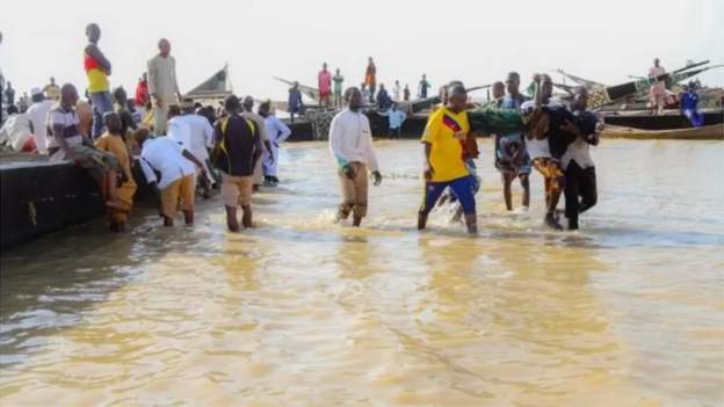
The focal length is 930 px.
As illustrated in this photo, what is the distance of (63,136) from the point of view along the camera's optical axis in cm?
959

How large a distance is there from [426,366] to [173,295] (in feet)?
8.15

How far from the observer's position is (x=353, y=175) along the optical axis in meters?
9.84

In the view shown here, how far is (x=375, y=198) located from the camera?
13.1 m

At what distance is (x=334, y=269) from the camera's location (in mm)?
7203

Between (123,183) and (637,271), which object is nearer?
(637,271)

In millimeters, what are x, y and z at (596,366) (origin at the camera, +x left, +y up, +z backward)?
(-1112, -774, -4398)

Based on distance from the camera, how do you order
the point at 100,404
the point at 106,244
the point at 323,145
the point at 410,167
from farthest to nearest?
the point at 323,145, the point at 410,167, the point at 106,244, the point at 100,404

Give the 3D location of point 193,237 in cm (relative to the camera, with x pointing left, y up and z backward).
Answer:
(171, -34, -941)

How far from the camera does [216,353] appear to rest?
482 cm

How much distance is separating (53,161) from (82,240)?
106 centimetres

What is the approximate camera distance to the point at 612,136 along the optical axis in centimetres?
2958

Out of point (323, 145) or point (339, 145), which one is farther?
point (323, 145)

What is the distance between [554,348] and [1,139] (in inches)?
481

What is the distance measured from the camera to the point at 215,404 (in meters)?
4.03

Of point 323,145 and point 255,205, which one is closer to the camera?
point 255,205

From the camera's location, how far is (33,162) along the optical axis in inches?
378

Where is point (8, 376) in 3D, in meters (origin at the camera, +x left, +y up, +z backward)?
(1.72, -0.84, -4.51)

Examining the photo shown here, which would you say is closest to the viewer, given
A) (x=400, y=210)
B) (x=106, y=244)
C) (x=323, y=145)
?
(x=106, y=244)

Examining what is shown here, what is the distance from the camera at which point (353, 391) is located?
4141mm

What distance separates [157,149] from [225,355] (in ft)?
18.7

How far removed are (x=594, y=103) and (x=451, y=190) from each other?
24.9m

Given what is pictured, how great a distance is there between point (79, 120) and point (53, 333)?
5.07 meters
